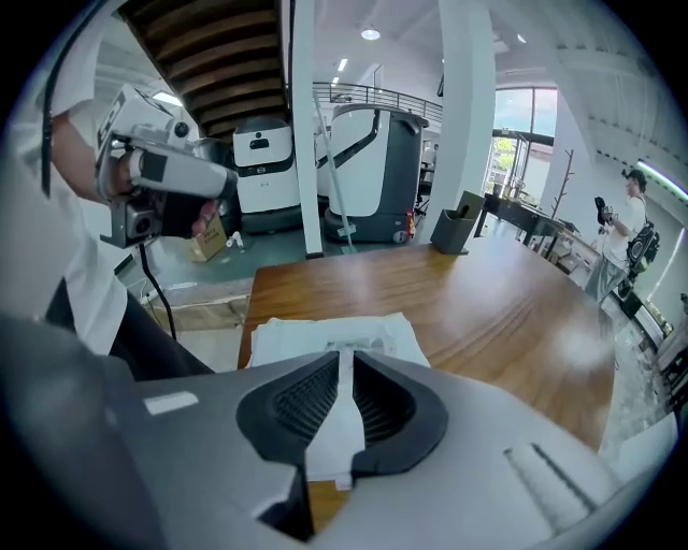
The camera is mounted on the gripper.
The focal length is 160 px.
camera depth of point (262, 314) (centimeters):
24.2
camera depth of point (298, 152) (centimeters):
67.3
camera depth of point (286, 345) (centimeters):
13.1
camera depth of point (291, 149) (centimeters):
122.8
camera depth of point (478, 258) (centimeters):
38.2
